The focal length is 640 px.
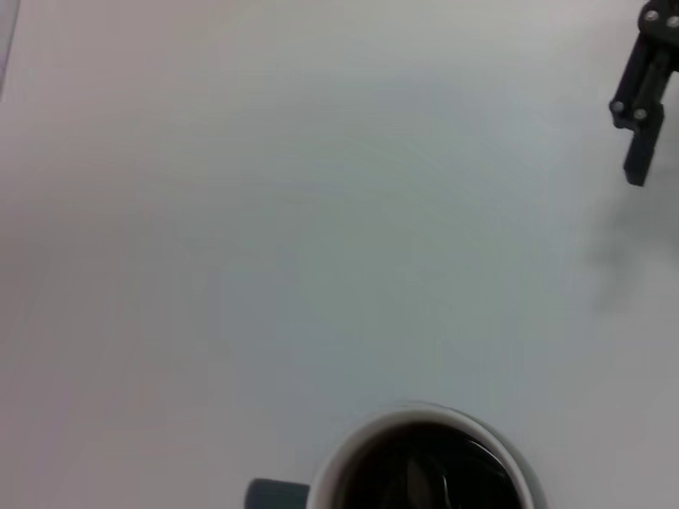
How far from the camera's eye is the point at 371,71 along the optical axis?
15.84 inches

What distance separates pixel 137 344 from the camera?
1.220ft

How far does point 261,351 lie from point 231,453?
5.4cm

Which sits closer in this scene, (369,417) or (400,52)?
(369,417)

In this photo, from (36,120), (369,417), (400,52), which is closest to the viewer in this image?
(369,417)

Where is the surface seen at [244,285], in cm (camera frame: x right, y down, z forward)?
(-5.0, 1.6, 36.8)

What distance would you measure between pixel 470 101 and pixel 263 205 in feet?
0.44

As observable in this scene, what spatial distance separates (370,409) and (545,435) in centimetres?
8.3

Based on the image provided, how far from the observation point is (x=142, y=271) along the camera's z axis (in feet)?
1.28

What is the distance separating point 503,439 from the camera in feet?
0.98

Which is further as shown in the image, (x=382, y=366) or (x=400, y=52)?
(x=400, y=52)

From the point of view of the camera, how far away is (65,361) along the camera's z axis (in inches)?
14.93

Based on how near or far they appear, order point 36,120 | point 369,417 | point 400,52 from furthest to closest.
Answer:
point 36,120 → point 400,52 → point 369,417

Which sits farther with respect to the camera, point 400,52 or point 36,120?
point 36,120

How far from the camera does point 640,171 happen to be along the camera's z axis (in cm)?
27.8

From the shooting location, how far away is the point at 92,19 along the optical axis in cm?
48.2

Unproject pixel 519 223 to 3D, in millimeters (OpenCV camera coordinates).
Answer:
(99, -18, 342)

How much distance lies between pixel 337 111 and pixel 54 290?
206 millimetres

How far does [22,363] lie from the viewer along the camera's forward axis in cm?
38.6

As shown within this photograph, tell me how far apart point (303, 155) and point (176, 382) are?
152mm

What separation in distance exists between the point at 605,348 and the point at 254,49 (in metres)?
0.28

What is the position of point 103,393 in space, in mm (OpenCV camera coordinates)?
(-128, 77, 365)

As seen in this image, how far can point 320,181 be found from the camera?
382 mm
